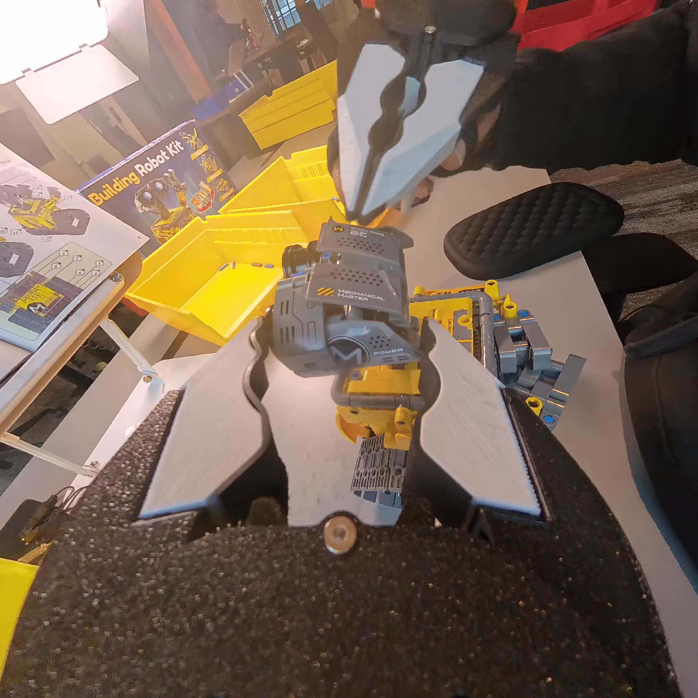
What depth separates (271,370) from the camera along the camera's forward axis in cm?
38.6

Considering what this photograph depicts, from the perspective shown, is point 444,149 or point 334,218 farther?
point 334,218

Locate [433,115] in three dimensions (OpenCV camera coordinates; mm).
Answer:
(39, -108, 136)

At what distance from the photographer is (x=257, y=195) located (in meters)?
0.609

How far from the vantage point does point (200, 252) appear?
0.594 m

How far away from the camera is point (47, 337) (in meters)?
0.265

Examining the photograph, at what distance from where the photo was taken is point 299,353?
12.6 cm

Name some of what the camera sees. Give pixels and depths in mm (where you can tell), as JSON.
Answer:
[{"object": "stand", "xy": [59, 358], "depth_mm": 278}, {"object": "grey table", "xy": [597, 472]}, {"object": "black armrest", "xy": [529, 230], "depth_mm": 344}, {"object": "grey track", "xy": [377, 464], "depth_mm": 188}, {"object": "kit box", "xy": [162, 189], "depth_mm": 576}]

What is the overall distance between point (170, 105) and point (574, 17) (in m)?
1.146

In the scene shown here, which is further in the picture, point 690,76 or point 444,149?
point 690,76

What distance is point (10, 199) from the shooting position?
0.289 meters

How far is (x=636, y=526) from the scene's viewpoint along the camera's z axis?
0.181 meters

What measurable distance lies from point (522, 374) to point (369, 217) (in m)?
0.118

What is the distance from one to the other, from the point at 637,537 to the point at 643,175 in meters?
1.901

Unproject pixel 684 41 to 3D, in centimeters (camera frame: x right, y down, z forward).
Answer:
(27.4, -25.1, 23.9)

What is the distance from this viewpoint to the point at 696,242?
1058mm

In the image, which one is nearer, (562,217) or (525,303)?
(525,303)

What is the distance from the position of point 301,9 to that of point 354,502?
3.441 metres
